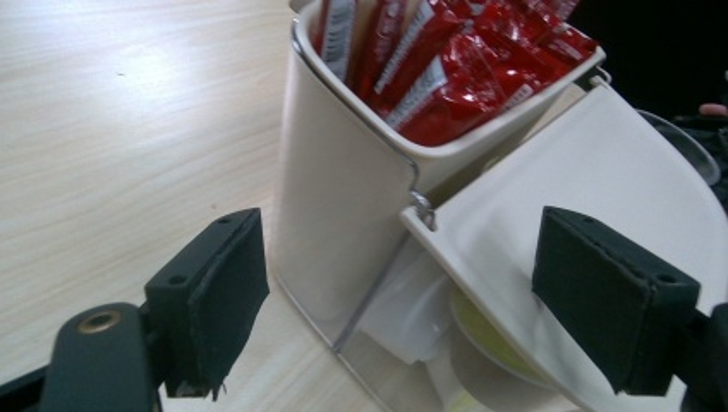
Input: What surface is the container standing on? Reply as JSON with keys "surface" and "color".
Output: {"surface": "wood-grain tabletop", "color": "light beige"}
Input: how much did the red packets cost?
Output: Can't tell the price of the red packets from the photo.
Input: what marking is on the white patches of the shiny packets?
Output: barcode-like dark stripes
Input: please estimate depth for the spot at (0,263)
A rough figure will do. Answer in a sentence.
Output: From the look of it, the spot at (0,263) is 17 centimetres from the camera.
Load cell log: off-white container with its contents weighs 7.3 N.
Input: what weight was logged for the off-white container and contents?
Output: 7.3 N
